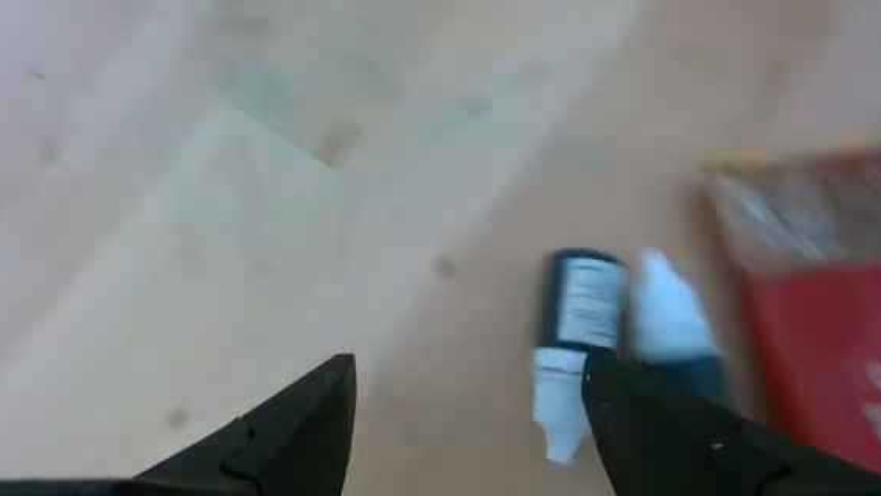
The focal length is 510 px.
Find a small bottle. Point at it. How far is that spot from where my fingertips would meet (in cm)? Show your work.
Where the fingertips would meet: at (468, 371), depth ≈ 11.0 cm
Small bottle: at (585, 285), depth ≈ 11.9 cm
Forward = object depth - fingertip depth = 11.9 - 11.0 = 0.9 cm
Right of the fingertips ≈ 2.8 cm
Down from the fingertips ≈ -1.9 cm
Total distance = sqrt(forward^2 + right^2 + down^2) = sqrt(0.9^2 + 2.8^2 + (-1.9)^2) = 3.5 cm
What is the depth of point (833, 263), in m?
0.120
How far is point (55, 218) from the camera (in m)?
0.162
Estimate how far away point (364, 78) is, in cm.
16.1
